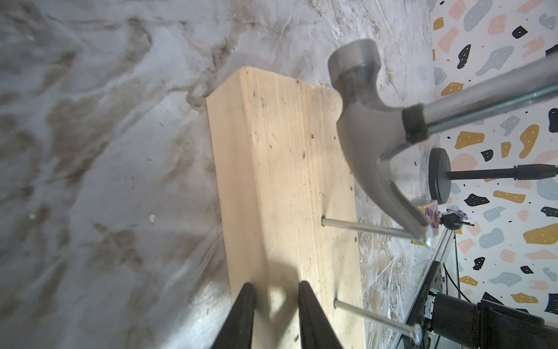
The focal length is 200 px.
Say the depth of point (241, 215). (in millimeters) 95 millimeters
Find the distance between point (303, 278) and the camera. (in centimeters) 9.6 centimeters
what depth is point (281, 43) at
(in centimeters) 14.6 centimeters
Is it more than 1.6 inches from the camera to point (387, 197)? Yes
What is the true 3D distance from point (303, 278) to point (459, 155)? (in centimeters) 63.3 centimeters
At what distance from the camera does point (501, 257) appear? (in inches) 19.9 inches
